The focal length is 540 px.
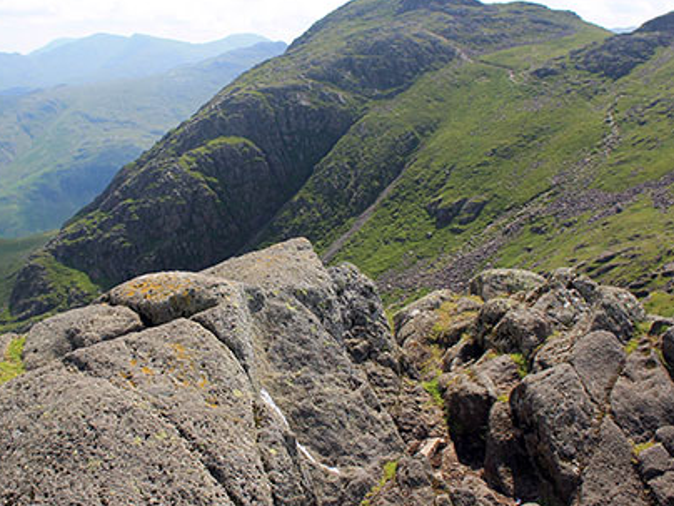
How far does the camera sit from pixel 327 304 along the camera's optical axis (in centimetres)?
2598

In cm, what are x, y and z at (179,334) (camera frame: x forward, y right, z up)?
(1884, -569, -298)

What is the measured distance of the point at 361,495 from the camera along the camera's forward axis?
19007 millimetres

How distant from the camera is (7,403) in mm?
15205

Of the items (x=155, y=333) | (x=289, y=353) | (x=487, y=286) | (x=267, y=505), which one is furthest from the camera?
(x=487, y=286)

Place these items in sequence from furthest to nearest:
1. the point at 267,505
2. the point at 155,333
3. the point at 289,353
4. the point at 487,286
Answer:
the point at 487,286, the point at 289,353, the point at 155,333, the point at 267,505

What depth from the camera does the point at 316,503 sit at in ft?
57.8

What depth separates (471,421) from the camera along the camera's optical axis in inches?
936

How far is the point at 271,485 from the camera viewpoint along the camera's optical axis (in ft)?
52.5

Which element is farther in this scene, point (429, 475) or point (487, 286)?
point (487, 286)

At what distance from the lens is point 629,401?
70.7 feet

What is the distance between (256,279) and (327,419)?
724cm

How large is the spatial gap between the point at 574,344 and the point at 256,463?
15331mm

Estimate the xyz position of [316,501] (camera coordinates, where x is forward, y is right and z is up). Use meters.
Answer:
(17.69, -0.75, -8.13)

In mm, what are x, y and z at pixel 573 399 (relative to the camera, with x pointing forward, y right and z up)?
(21450, 8661, -5532)

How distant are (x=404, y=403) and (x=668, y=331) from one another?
36.5ft

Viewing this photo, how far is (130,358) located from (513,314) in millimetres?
19634

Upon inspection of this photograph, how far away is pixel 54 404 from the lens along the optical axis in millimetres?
15020

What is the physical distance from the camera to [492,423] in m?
22.5

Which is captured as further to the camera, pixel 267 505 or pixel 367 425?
pixel 367 425

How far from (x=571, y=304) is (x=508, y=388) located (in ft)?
28.3

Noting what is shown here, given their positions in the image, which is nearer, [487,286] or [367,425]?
[367,425]

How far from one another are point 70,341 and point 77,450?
21.4ft
